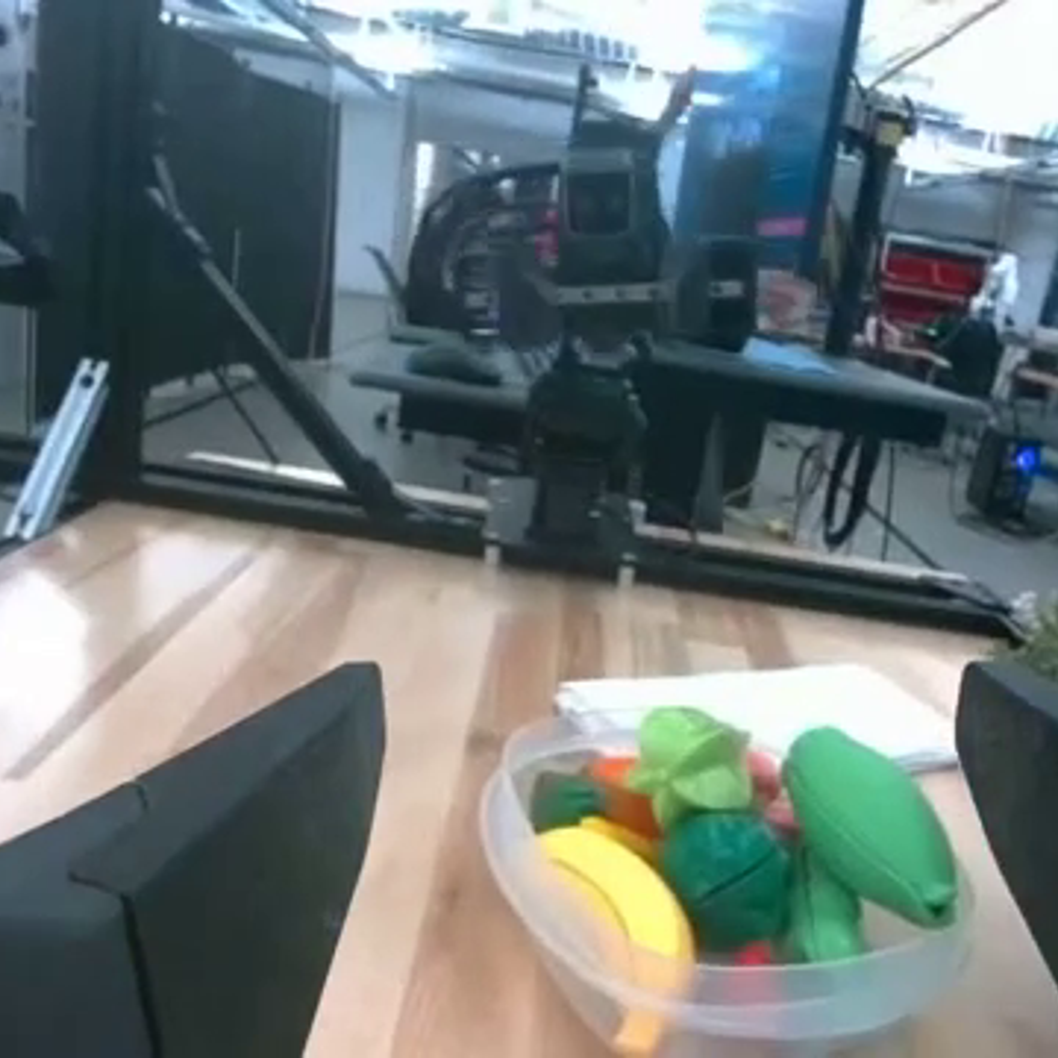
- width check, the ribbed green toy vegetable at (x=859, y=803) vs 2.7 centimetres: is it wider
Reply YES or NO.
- YES
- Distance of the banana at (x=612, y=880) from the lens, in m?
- About 0.342 metres.
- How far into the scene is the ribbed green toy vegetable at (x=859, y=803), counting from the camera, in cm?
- About 36.2 centimetres from the camera.
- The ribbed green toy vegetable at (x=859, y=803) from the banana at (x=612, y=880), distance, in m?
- Estimated: 0.099 metres.
